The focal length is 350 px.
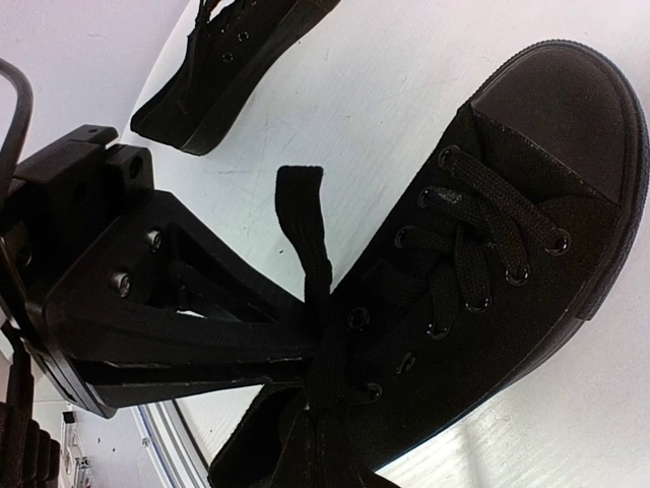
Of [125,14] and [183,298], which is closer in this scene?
[183,298]

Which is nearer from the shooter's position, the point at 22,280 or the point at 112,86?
the point at 22,280

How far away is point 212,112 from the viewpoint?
10.30 inches

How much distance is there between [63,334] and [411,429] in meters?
0.121

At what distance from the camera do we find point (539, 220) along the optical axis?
3.67 inches

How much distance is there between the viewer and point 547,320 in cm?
9.8

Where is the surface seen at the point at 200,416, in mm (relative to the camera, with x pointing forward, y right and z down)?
(276, -104, 153)

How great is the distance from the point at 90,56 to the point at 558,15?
1.912ft

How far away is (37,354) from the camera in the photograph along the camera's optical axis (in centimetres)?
8.9

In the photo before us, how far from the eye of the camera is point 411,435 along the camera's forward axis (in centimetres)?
11.7

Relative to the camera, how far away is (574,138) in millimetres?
87

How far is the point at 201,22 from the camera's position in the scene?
0.223m

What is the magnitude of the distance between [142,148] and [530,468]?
0.677ft

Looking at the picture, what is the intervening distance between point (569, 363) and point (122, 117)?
2.130 ft

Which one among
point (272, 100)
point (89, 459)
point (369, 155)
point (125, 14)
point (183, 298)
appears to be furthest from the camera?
point (89, 459)

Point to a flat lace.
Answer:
(310, 244)

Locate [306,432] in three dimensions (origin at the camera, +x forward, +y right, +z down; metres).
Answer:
(0.077, -0.003, 0.046)

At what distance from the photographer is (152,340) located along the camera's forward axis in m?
0.084
